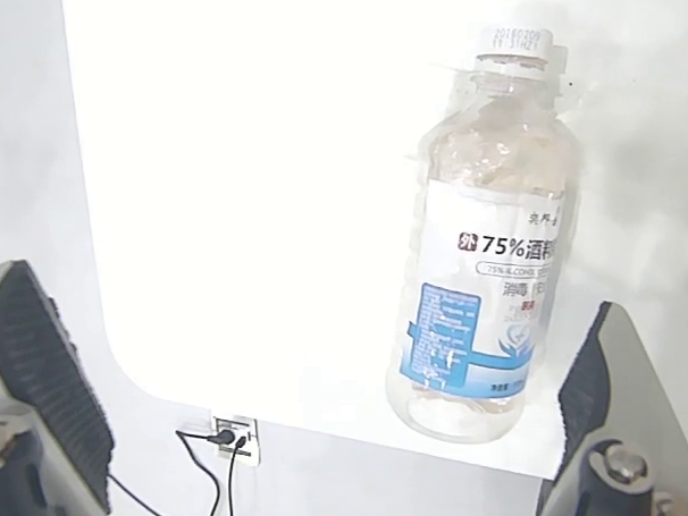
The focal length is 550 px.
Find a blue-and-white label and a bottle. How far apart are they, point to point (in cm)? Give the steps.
Blue-and-white label: at (488, 248), depth: about 21.9 cm
Bottle: at (498, 165), depth: about 21.2 cm
Difference in the image plane: about 3.3 cm
Depth difference = 21.9 - 21.2 = 0.7 cm
Distance = sqrt(difference in the image plane^2 + depth difference^2) = sqrt(3.3^2 + 0.7^2) = 3.4 cm
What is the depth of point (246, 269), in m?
0.340
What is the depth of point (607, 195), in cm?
24.9
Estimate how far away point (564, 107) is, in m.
0.247
